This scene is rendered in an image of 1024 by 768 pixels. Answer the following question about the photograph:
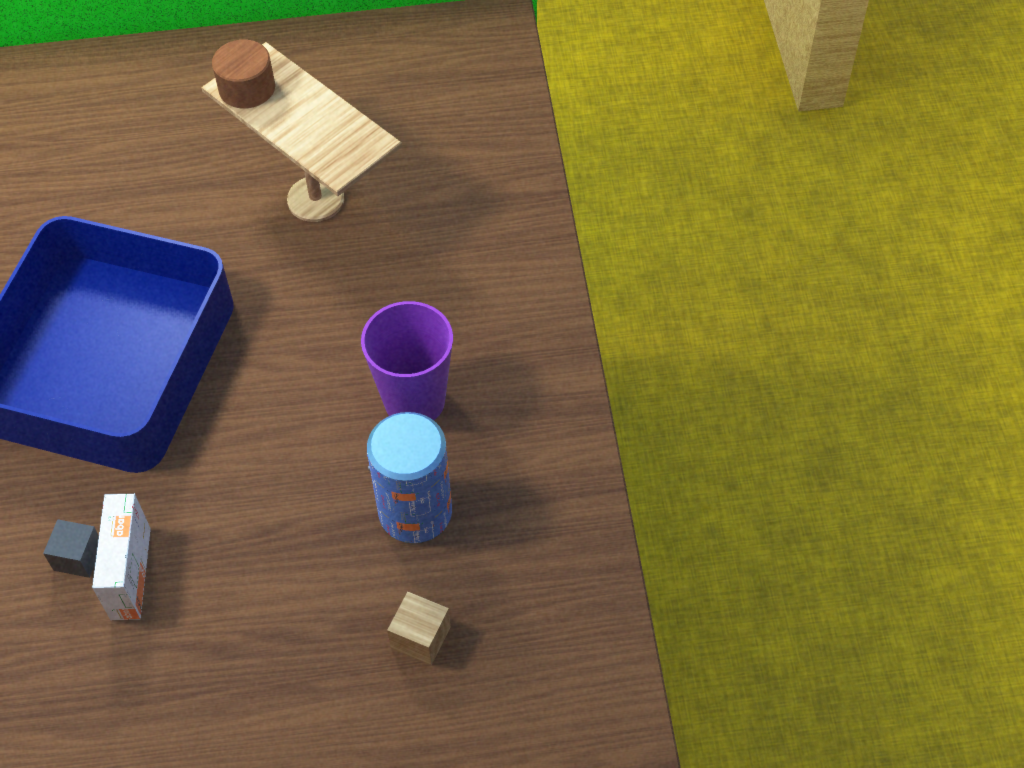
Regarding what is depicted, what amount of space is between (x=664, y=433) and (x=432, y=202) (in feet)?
2.837

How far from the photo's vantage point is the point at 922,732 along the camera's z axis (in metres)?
2.083

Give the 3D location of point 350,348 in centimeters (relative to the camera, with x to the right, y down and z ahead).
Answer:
(-15.5, -3.4, 148.2)

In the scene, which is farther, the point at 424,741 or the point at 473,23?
the point at 473,23

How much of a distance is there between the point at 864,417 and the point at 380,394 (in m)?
1.152

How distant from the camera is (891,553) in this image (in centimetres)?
222.8

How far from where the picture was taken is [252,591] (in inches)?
52.95

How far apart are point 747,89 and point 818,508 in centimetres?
83.6

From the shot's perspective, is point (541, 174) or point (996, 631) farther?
point (996, 631)

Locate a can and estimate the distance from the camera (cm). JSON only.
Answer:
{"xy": [410, 476], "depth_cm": 126.8}

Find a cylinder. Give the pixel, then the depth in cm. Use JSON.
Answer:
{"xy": [243, 73], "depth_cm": 144.8}

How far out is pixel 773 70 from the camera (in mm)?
2745

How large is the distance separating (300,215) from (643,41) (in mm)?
1380

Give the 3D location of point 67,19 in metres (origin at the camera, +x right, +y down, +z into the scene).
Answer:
(-0.493, -0.404, 1.712)

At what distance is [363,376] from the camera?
4.805ft

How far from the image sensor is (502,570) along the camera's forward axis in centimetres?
135.3

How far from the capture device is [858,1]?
248.2 centimetres

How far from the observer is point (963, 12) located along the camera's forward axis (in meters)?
2.817

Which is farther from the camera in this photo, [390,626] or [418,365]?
[418,365]
